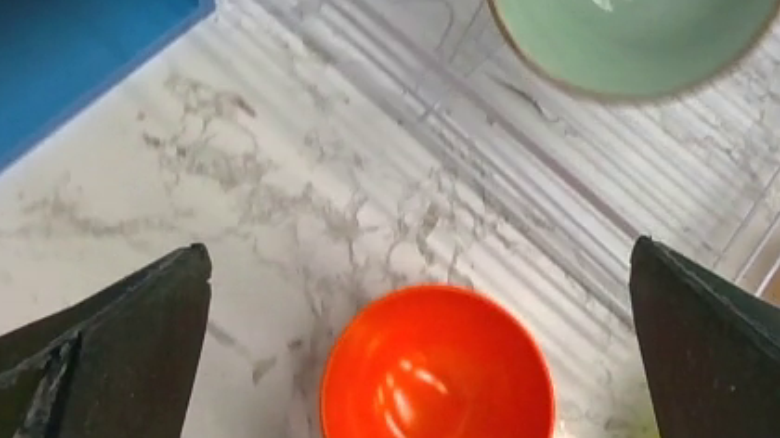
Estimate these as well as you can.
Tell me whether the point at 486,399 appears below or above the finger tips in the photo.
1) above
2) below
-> 2) below
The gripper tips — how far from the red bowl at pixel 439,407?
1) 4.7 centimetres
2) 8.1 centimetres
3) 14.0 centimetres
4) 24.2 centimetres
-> 4) 24.2 centimetres
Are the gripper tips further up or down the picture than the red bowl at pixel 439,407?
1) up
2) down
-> 1) up
